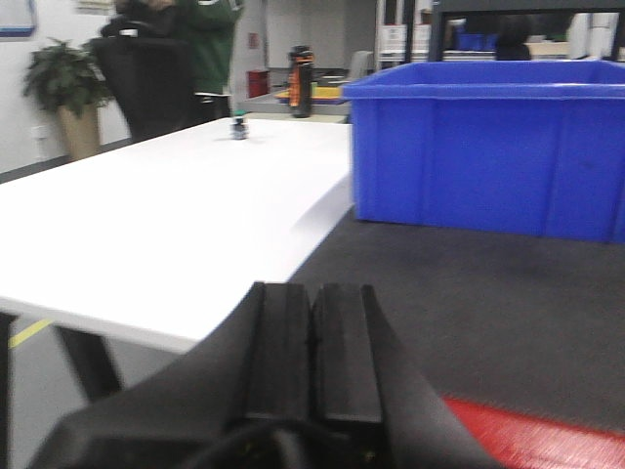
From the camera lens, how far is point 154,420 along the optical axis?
0.063m

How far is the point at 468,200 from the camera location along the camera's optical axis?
56.9 centimetres

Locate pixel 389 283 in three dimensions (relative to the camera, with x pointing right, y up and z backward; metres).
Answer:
(0.085, -0.069, -0.468)

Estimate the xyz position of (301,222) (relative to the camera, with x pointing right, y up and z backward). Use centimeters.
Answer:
(-0.1, -1.3, -66.2)

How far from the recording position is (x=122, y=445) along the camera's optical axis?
0.057 meters

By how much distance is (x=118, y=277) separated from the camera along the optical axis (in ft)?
1.775

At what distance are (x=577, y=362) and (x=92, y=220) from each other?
2.060 ft

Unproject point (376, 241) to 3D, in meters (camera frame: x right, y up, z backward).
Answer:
(0.087, -0.034, -0.566)

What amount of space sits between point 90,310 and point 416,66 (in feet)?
2.198

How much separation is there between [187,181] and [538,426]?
0.705m

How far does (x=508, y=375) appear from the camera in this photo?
1.117 feet

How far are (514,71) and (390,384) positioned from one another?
0.875 m

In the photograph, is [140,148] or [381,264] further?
[140,148]

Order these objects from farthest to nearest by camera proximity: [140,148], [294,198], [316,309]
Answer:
1. [140,148]
2. [294,198]
3. [316,309]

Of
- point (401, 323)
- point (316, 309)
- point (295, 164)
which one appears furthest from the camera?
point (295, 164)

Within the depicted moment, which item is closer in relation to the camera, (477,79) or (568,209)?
(568,209)

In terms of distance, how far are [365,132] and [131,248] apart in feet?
1.075

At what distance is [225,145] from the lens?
4.002ft

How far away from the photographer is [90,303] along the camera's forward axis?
19.33 inches

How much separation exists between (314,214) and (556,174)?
0.308 metres

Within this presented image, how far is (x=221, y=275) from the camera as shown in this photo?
0.529m

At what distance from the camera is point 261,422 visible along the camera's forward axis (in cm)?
7.1

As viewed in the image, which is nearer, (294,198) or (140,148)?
(294,198)
